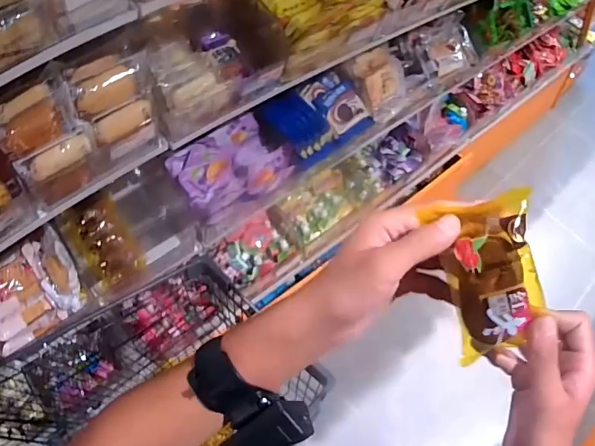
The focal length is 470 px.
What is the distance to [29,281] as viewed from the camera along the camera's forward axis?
0.839m

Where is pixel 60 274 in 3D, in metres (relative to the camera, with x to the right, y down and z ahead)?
(-0.448, 0.106, 0.804)

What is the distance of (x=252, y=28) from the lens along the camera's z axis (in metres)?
0.884

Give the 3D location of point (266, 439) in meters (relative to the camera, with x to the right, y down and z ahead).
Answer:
(-0.026, 0.156, 0.313)

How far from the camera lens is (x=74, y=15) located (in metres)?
0.493

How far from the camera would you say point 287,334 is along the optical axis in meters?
0.308

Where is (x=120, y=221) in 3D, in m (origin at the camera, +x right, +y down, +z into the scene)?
(-0.416, 0.005, 1.051)

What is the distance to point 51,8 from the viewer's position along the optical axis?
46.8cm

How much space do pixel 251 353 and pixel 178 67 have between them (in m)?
0.608

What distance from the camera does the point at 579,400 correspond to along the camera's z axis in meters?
0.258

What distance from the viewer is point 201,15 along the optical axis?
2.810 ft

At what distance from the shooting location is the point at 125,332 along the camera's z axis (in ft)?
3.353

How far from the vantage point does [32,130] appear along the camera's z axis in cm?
58.5

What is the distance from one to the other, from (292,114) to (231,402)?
750 millimetres
